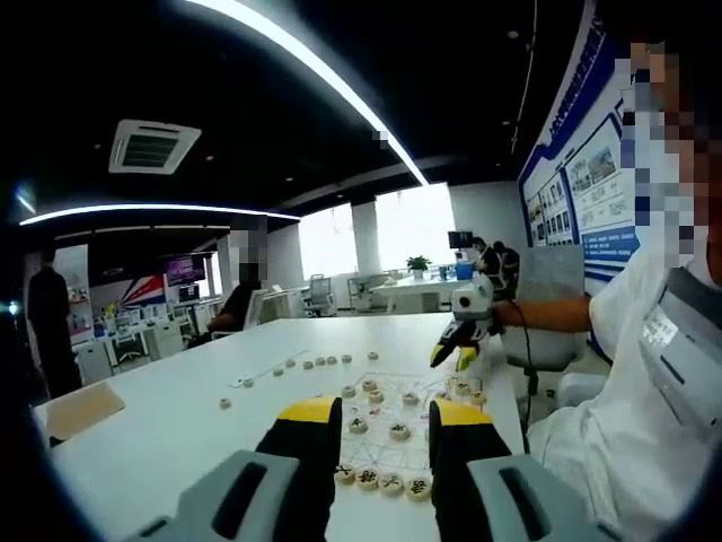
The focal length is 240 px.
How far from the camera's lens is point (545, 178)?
2.505m

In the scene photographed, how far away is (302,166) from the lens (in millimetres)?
3493

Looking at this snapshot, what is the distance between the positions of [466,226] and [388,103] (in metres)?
3.008

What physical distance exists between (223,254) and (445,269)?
5.577 meters

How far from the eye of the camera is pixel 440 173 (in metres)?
4.399

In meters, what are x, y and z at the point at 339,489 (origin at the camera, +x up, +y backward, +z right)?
(-0.215, -0.193, -0.043)

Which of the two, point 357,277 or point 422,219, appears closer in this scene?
point 422,219

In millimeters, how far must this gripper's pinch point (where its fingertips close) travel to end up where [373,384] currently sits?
335

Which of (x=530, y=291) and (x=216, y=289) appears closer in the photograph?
(x=530, y=291)

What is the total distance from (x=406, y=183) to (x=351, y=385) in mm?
5022

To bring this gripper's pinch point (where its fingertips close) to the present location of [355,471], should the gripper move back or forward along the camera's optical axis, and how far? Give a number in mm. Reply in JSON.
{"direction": "forward", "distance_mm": 96}

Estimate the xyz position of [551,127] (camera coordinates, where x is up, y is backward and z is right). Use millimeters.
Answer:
(2001, -1777, 2088)

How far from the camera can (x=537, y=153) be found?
98.81 inches

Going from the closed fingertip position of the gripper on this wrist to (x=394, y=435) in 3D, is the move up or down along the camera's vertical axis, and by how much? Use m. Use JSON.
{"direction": "down", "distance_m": 0.140}

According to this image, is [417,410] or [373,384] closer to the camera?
[417,410]

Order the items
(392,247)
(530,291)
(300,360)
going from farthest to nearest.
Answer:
1. (392,247)
2. (530,291)
3. (300,360)

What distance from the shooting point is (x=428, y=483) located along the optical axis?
18.0 centimetres

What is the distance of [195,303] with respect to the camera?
2.507 m

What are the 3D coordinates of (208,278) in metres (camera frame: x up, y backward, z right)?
(0.373, -5.102, -4.470)

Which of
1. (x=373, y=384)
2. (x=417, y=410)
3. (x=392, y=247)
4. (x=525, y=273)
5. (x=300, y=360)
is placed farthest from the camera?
(x=392, y=247)

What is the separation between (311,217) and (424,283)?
4.403 m

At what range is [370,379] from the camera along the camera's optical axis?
472 millimetres

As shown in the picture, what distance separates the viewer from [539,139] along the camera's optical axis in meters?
2.271

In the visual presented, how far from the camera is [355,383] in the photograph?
0.465 meters

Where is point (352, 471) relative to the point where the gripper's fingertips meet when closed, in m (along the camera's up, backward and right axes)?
(-0.150, -0.088, -0.027)

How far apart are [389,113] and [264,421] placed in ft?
10.514

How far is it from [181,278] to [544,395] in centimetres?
398.7
